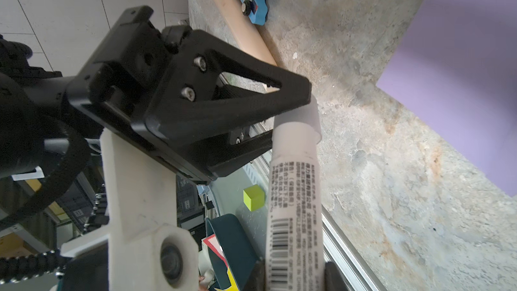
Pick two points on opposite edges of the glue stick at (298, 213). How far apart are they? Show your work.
True span ~ 2.3 cm
Edge pixels: (267, 213), (321, 213)
Span in the image = 321 - 267 = 54 px
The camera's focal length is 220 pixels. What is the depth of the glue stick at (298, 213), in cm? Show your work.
Distance = focal length * true span / span in the image = 220 * 2.3 / 54 = 9.4 cm
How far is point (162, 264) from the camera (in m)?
0.10
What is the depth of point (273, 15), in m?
0.27
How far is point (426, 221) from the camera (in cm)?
17.5
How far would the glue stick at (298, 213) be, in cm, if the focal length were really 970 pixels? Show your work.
Distance = focal length * true span / span in the image = 970 * 2.3 / 54 = 41.3 cm
